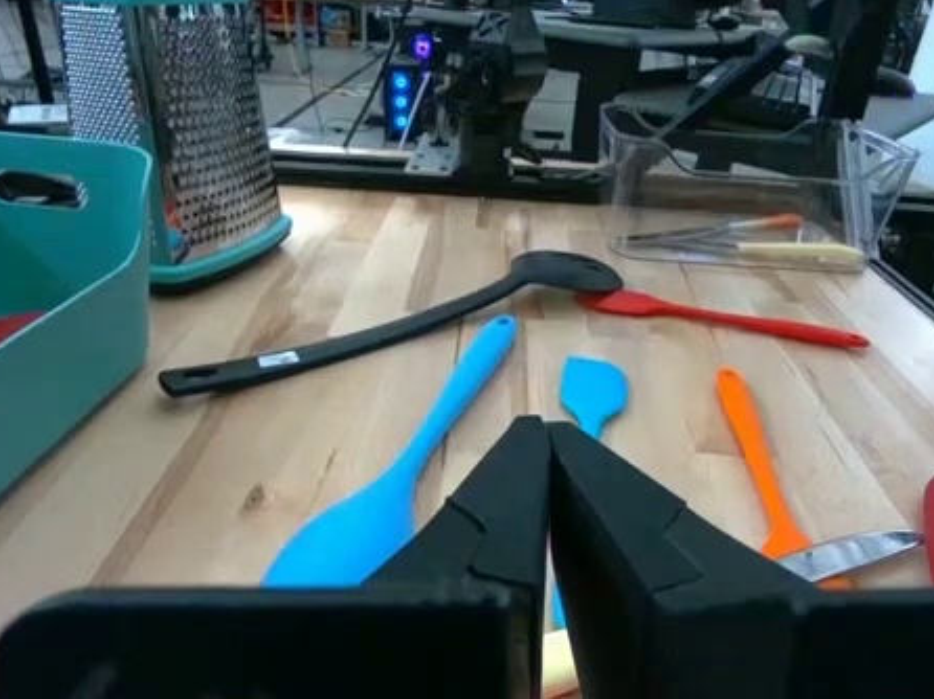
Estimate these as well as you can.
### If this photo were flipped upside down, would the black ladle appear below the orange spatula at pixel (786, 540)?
yes

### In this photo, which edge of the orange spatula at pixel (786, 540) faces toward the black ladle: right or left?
left

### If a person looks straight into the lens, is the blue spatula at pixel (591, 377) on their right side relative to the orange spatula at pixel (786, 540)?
yes

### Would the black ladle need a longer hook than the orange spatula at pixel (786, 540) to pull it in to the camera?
yes

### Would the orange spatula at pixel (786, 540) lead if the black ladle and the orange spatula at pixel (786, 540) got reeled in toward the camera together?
yes

